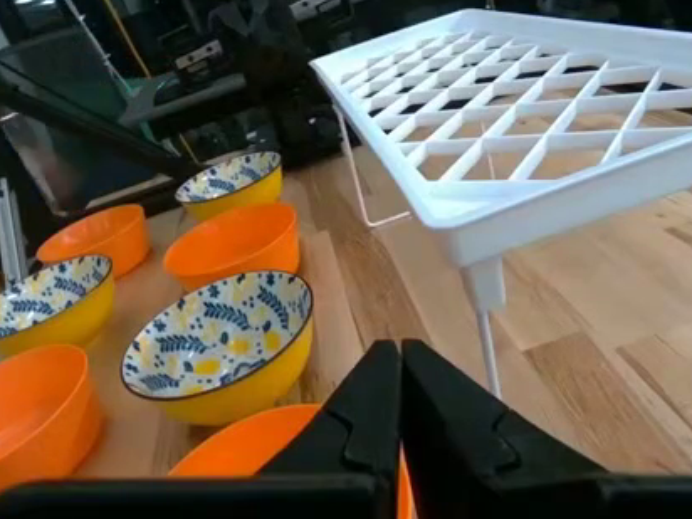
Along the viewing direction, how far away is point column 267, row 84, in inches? Somewhere near 26.0 inches.
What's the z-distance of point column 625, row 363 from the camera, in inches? Around 10.9 inches.
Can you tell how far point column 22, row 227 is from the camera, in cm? The camera is 71.2 centimeters from point column 22, row 227.
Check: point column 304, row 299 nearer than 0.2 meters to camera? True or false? false
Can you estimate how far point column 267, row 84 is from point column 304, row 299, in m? About 0.406 meters.
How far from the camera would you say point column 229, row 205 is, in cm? About 55.9 centimeters.
